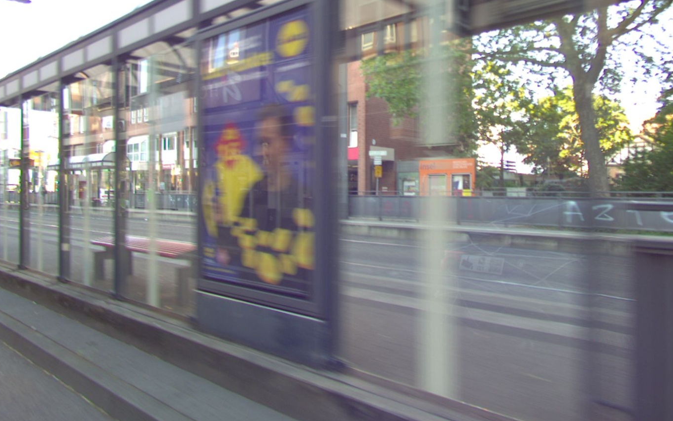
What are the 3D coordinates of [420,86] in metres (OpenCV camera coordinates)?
(0.40, -0.58, 2.33)

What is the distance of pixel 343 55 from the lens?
2.70m

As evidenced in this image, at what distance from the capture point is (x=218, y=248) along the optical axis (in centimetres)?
1127

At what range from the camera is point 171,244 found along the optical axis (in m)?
12.1

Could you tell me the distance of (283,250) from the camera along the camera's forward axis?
10.6 meters

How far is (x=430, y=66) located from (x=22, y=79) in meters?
5.85

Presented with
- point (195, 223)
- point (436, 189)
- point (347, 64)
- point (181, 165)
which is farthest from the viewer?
point (181, 165)

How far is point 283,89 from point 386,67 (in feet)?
2.68

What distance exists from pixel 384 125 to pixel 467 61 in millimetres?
484

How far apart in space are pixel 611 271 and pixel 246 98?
700 centimetres

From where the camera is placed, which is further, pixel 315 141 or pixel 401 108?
pixel 315 141

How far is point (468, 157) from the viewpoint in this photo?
2233mm

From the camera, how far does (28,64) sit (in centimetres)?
606

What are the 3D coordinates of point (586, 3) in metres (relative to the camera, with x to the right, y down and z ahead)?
(0.95, -0.76, 1.80)

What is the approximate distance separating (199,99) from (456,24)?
78.7 inches

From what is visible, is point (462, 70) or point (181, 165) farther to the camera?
point (181, 165)

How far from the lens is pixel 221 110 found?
342 cm

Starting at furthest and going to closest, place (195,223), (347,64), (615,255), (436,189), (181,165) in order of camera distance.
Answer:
(181,165), (195,223), (615,255), (347,64), (436,189)

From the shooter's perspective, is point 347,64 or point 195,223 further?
point 195,223

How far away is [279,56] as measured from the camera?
9.88 ft

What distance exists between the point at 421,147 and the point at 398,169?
155mm

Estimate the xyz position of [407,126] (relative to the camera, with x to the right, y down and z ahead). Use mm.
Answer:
(340, -391, 2328)

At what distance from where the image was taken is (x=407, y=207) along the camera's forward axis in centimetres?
240
